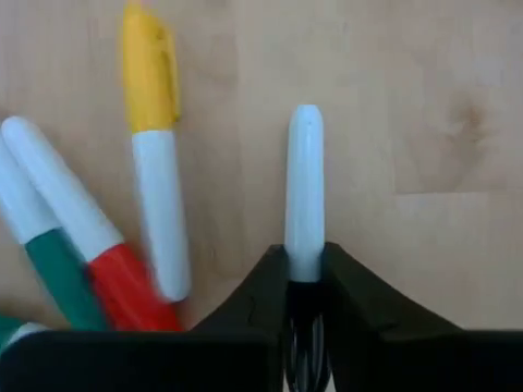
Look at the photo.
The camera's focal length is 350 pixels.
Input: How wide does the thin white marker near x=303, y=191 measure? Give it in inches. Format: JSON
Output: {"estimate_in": 0.4}
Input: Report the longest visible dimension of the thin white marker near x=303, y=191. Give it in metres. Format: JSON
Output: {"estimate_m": 0.050}
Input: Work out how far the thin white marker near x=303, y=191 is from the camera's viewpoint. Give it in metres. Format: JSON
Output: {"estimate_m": 0.098}
